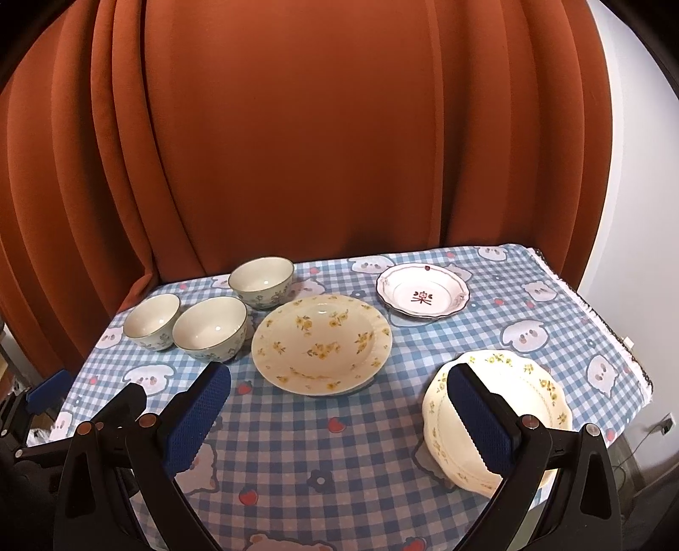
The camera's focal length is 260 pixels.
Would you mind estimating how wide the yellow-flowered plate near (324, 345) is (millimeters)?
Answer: 198mm.
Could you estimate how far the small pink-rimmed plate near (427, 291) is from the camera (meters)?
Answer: 0.485m.
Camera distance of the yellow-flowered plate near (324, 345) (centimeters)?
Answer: 39.2cm.
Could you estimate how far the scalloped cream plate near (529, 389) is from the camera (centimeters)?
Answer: 26.9cm.
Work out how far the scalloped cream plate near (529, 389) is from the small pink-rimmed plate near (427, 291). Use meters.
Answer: 0.269m.
